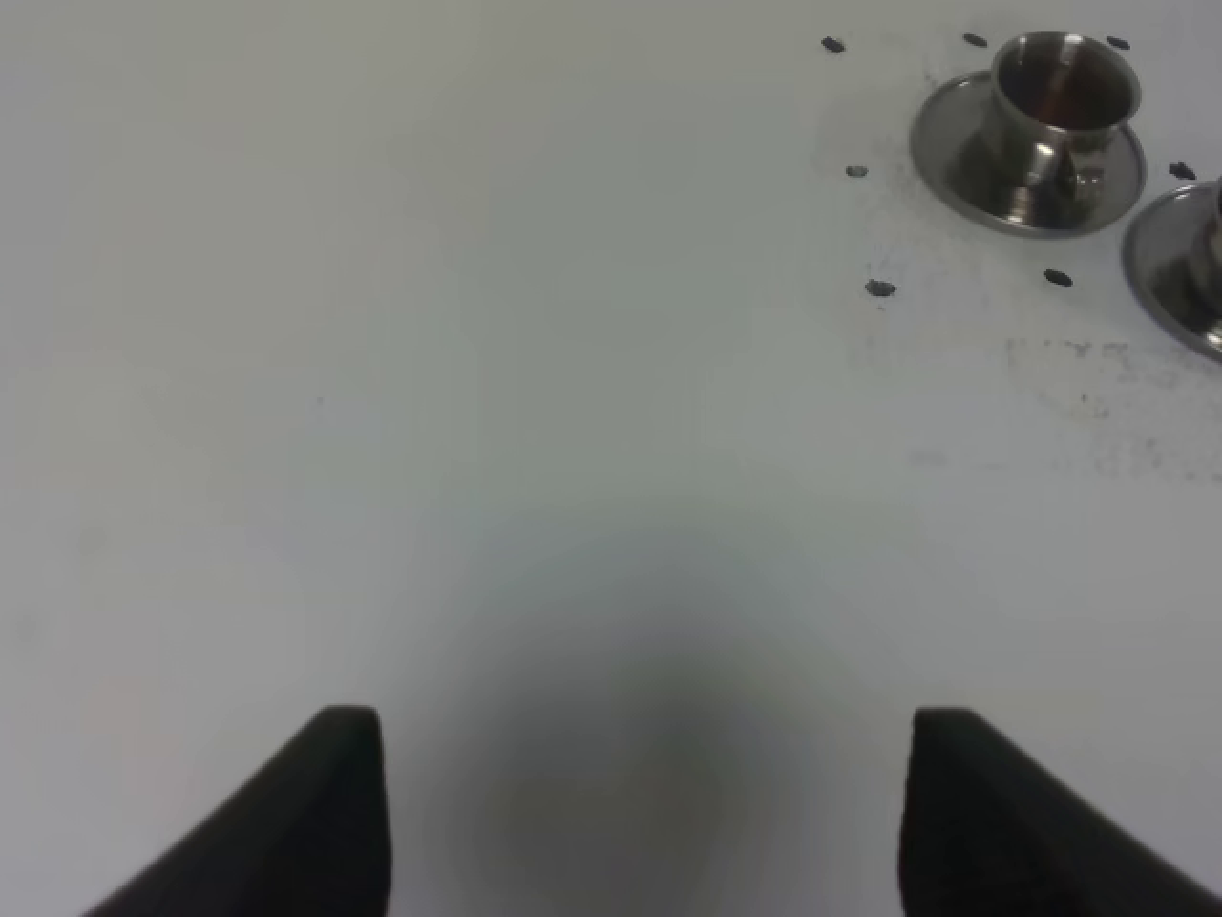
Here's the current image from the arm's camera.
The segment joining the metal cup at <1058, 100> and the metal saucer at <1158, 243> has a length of 2.7 in.
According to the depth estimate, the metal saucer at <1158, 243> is 17.8 in from the camera.
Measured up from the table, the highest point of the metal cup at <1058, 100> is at 1.7 in.
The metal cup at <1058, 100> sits 18.0 in from the camera.
